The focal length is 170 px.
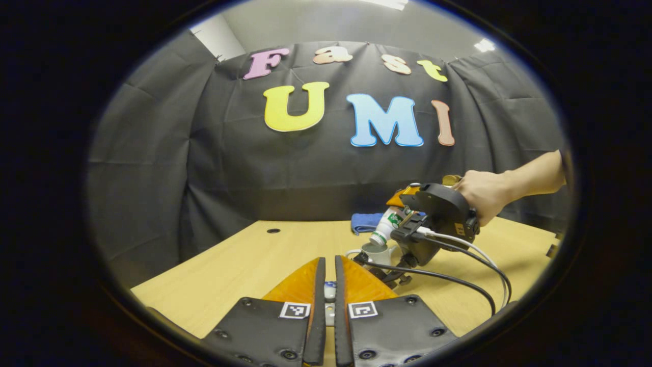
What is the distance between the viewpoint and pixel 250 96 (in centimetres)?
73.5

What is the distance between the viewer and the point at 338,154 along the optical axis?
0.751 metres

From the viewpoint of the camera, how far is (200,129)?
71.5cm

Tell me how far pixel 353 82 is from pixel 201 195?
3.702 ft

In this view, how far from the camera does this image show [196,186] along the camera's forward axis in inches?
28.53

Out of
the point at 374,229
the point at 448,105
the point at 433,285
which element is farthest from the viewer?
the point at 448,105

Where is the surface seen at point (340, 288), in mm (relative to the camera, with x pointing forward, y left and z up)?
(65, -7, -56)

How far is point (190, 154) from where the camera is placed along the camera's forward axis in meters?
0.713

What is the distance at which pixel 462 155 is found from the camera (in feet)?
2.320

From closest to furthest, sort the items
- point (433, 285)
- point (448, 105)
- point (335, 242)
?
point (433, 285)
point (335, 242)
point (448, 105)

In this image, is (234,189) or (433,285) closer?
(433,285)

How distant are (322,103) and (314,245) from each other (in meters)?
0.743

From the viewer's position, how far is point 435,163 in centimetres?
72.3

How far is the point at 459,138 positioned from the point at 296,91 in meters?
1.010

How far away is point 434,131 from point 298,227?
913 millimetres

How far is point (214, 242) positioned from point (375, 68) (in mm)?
1558

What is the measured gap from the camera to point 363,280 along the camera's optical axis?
0.234ft

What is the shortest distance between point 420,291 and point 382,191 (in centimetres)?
57.7

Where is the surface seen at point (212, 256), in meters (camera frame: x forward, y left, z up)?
(0.372, 0.358, -0.248)

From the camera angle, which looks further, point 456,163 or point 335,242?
point 456,163

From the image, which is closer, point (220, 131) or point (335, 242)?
point (335, 242)

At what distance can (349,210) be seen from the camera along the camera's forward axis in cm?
77.8

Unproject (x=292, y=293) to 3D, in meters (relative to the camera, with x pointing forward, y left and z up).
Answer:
(0.060, 0.016, -0.057)
